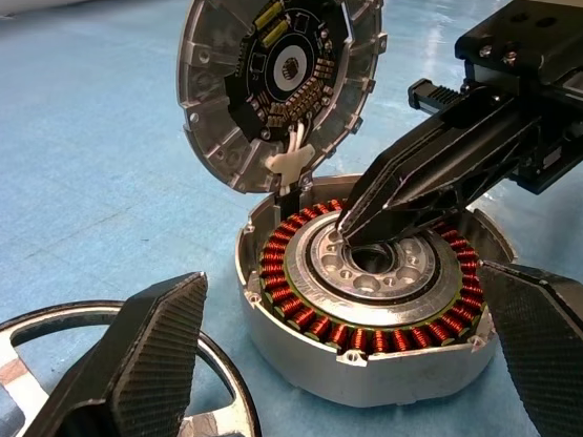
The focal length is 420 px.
Along the camera's viewing axis, the point at <557, 307> is 2.8 inches out.
Judging by eye, the point at <473, 86> is 5.8 inches from the camera.
The estimated depth of the point at <120, 106> from the camera is 11.4 inches.
Judging by eye, the point at <199, 108> is 4.6 inches from the camera.
